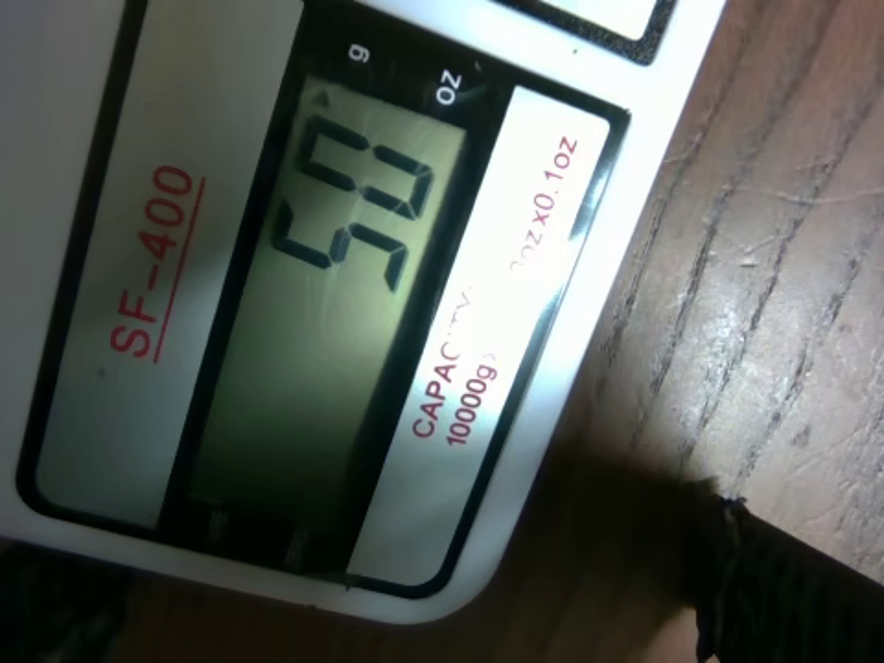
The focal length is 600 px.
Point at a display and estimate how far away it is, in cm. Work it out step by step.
Location: (369, 155)
Endpoints: (266, 512), (385, 104)
Size in the image = √((385 − 266)² + (512 − 104)²) = 425 px
Actual size ≈ 5.3 cm
Distance from the camera = focal length × actual size / size in the image = 600 × 5.3 / 425 = 7.5 cm
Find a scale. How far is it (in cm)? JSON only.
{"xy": [205, 358], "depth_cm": 7.3}
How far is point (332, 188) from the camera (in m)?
0.070
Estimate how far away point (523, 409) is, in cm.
7.9
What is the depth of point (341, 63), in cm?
6.8
